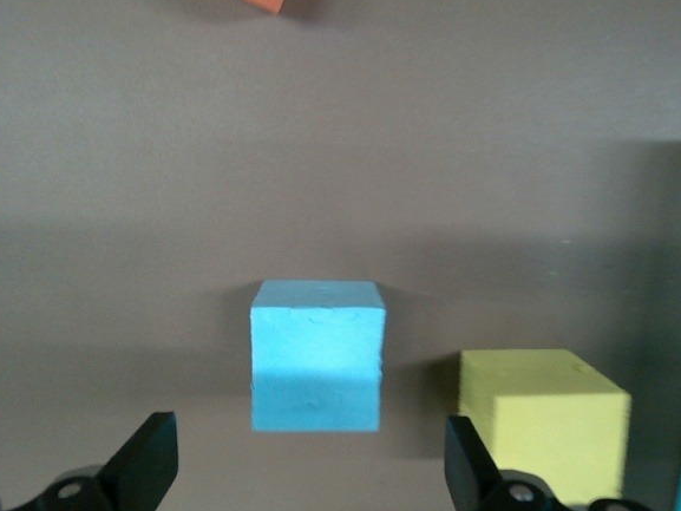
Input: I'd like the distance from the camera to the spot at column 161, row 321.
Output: approx. 26 centimeters
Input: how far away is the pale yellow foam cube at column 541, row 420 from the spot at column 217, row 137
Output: approx. 22 centimeters
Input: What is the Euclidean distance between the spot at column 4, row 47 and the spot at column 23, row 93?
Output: approx. 2 centimeters
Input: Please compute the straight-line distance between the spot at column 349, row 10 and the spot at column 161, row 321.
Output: approx. 20 centimeters
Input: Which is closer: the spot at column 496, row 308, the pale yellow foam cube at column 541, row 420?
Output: the pale yellow foam cube at column 541, row 420
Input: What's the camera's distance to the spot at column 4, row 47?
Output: approx. 24 centimeters
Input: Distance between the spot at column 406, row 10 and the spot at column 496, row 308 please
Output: approx. 17 centimeters
